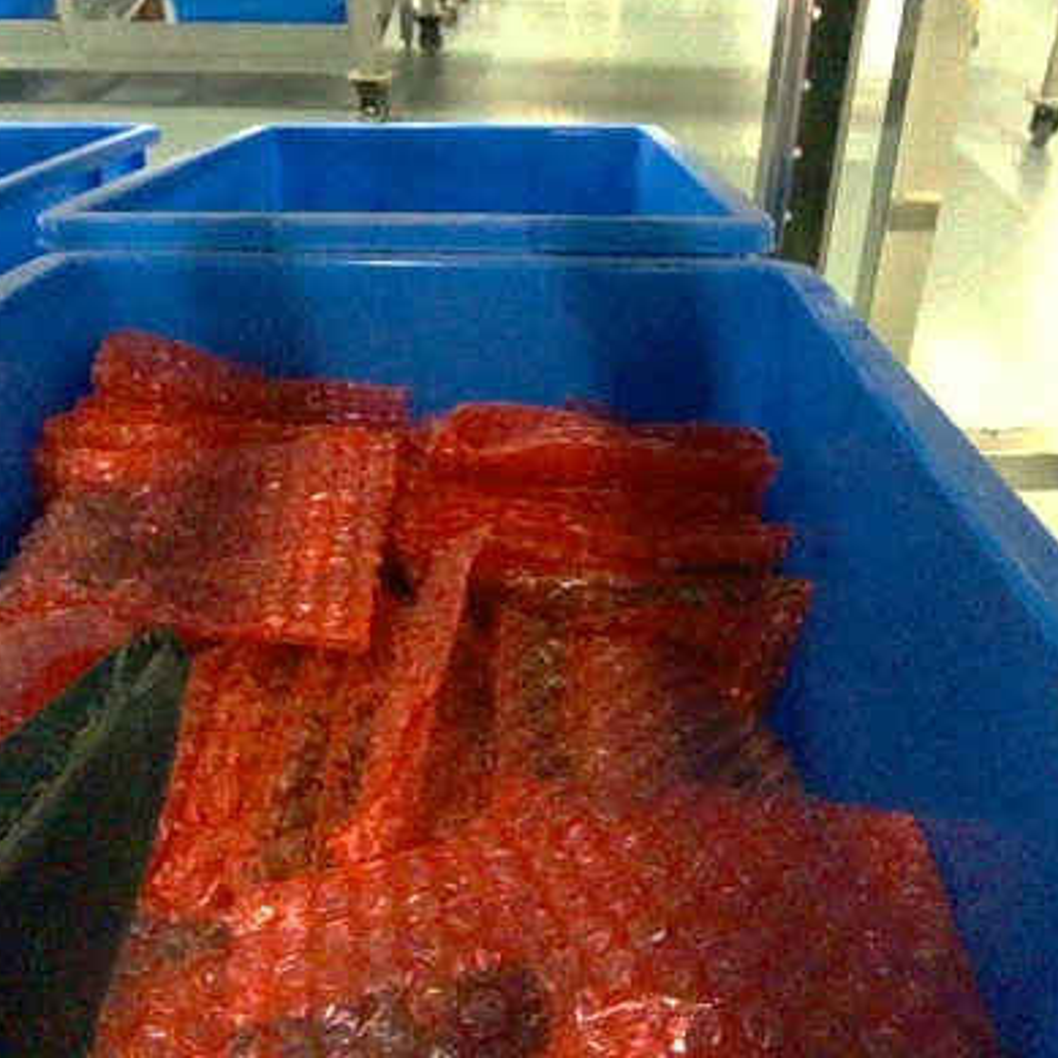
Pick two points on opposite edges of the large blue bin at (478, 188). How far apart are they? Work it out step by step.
Real size ≈ 34.7 cm
Edges: (110, 185), (735, 191)
Size in pixels = √((735 - 110)² + (191 - 185)²) = 625 px
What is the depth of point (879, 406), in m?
0.334
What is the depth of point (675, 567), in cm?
40.8
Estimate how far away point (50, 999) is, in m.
0.078
